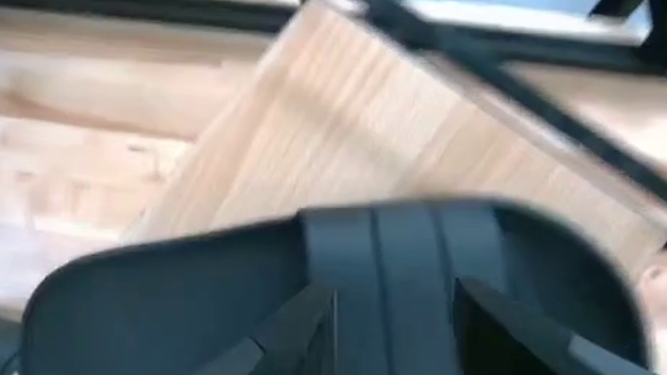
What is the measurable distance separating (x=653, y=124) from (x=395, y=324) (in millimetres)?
320

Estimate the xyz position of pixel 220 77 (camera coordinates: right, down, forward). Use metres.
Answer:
(-0.093, -0.090, 0.399)

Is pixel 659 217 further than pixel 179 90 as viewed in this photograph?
No

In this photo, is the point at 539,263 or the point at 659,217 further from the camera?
the point at 659,217

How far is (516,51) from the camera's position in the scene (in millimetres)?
365

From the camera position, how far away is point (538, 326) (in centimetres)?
7.5

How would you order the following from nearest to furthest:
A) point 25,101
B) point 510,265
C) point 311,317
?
point 311,317, point 510,265, point 25,101

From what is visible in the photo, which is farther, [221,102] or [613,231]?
[221,102]

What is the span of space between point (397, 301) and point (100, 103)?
354mm

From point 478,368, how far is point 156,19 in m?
0.413

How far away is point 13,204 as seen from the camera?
15.62 inches

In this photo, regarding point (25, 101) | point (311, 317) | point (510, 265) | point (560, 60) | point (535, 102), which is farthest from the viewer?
point (25, 101)

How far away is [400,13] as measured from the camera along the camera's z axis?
0.195 metres

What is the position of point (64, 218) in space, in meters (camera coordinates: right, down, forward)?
(-0.217, 0.026, 0.389)

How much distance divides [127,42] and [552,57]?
1.145 ft

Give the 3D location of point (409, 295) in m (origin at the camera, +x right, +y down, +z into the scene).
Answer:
(0.023, 0.033, 0.142)

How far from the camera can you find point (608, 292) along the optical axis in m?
0.146

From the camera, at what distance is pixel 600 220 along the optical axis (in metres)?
0.185

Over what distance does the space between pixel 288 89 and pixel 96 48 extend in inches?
11.67

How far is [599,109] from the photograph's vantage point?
35.7 centimetres

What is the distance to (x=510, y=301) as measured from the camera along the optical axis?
87 millimetres

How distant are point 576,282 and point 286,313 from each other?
0.110m

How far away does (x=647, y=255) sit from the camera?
0.184 meters
